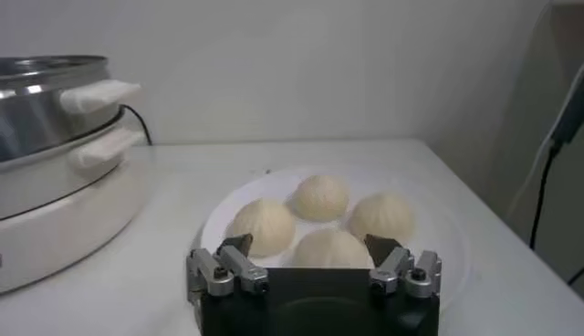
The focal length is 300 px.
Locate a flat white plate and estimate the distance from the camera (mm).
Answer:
(219,215), 418 mm

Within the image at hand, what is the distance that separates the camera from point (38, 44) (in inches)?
23.45

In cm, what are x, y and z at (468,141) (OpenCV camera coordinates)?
(39.4, -6.2, 67.6)

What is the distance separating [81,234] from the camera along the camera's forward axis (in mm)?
362

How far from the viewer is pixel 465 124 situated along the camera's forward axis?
0.658m

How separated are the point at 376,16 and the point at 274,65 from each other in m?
0.216

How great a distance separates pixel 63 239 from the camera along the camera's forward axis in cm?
34.2

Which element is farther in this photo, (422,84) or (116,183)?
(422,84)

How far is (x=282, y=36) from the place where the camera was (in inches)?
22.89

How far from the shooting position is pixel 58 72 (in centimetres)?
30.8

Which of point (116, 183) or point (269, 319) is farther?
point (116, 183)

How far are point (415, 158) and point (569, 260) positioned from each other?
410 millimetres

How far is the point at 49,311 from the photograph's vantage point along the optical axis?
0.312 metres

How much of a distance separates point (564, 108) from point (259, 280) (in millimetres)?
783

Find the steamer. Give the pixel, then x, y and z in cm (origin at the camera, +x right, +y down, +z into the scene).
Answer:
(46,119), at (-25.0, -5.0, 29.7)

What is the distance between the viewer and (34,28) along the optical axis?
583 mm

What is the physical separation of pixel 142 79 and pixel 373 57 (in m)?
0.477

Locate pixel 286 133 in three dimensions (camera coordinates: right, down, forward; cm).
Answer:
(-1.9, -7.9, 66.9)
